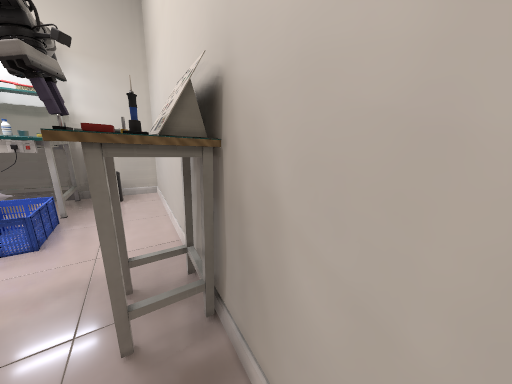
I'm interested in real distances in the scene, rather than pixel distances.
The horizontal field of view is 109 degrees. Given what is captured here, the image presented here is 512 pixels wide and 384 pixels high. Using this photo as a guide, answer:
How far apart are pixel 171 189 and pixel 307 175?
64.53 inches

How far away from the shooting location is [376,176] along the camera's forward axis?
251 mm

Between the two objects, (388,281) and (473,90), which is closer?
(473,90)

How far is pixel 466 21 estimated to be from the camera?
0.173m

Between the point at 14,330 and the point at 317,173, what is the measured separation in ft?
4.350

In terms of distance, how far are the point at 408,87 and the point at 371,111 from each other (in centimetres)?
4.3

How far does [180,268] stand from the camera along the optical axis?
45.95 inches

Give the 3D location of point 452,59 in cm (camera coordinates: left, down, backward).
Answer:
(-19.6, -13.2, -18.3)

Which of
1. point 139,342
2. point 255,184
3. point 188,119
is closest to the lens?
point 255,184

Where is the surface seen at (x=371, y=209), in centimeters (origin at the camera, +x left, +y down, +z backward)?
(-16.4, 2.5, -26.1)

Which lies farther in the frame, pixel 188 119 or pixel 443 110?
pixel 188 119

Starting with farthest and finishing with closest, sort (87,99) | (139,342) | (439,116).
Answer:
(87,99) → (139,342) → (439,116)

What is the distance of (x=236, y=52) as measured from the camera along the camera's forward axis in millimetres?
521

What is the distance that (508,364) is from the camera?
0.173m

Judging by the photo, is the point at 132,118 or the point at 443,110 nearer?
the point at 443,110

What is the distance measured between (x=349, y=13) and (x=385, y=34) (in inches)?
2.82

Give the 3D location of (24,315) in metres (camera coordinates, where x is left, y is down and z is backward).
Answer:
(1.031, 0.550, -0.817)

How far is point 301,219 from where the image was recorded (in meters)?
0.376

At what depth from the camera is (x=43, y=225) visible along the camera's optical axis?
1.373 meters

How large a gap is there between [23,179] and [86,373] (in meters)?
2.544

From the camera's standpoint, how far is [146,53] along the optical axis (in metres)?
2.298

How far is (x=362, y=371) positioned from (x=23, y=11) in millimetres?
944

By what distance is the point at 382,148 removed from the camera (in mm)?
242
